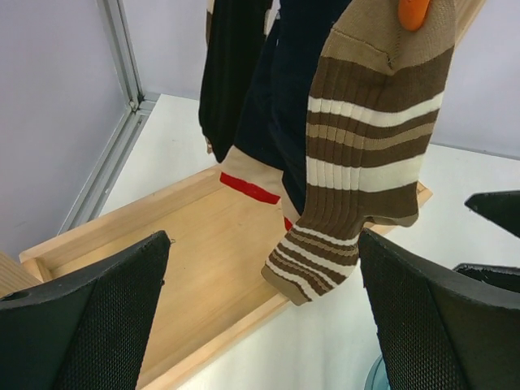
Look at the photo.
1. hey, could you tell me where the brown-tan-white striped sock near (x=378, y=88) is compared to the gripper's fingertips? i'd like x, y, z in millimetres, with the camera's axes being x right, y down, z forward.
(62, -76, 20)
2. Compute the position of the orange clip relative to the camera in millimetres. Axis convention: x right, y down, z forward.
(68, -84, 149)
